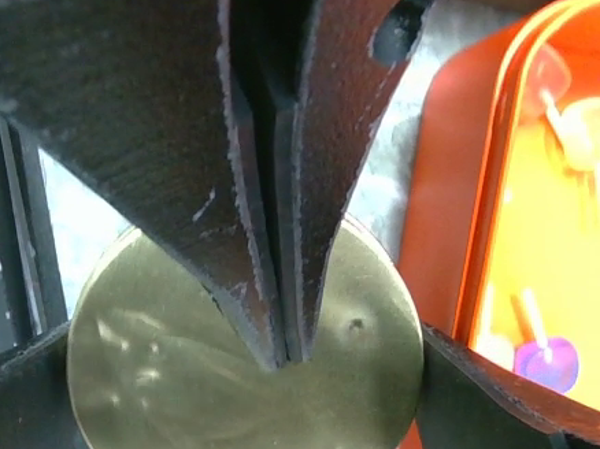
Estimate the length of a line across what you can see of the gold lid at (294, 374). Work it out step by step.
Real size ≈ 8.0 cm
Edge pixels: (68, 385), (421, 369)
Apparent size = √((421 - 68)² + (385 - 369)²) = 353 px
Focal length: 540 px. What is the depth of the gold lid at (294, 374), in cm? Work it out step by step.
Distance from the camera = focal length × real size / apparent size = 540 × 8.0 / 353 = 12.2 cm
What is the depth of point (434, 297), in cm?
15.6
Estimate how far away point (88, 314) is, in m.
0.116
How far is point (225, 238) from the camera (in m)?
0.062
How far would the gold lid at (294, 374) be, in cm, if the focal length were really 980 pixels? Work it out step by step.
Distance from the camera = focal length × real size / apparent size = 980 × 8.0 / 353 = 22.2 cm
